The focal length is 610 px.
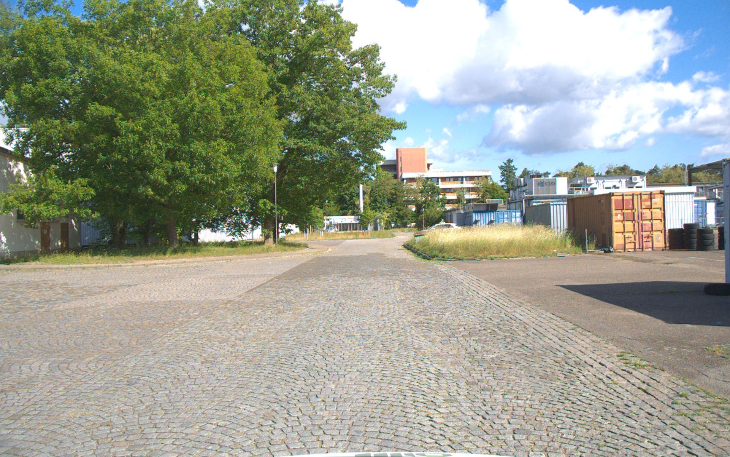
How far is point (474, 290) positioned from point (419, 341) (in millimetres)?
6814

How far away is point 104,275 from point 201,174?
779cm

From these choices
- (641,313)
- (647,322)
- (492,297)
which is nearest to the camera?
(647,322)

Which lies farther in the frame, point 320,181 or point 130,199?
point 320,181

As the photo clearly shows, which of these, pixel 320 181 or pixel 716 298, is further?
pixel 320 181

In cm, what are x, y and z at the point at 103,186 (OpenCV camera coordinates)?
(-1309, -179, 3010)

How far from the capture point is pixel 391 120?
4093cm

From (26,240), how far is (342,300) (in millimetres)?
26200

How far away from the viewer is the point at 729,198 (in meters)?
12.6

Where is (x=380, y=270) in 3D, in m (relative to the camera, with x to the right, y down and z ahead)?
(0.33, 1.55, 21.97)

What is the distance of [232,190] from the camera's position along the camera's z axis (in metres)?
30.8

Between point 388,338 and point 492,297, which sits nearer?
point 388,338

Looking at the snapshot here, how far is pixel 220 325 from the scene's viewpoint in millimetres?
9801

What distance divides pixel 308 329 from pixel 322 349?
162cm

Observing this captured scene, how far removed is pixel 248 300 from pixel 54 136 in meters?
18.6

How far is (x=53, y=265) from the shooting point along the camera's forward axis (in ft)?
94.9

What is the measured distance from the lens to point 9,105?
27.2 metres

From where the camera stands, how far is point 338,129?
4098 cm

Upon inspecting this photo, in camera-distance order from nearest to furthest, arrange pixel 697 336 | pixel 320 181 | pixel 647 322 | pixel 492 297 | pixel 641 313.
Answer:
pixel 697 336
pixel 647 322
pixel 641 313
pixel 492 297
pixel 320 181

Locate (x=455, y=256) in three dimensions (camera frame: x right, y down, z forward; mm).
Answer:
(3818, 1386, 27823)

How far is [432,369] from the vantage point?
22.0ft

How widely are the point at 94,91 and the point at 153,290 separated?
19.6 metres

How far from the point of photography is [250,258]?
3344 centimetres
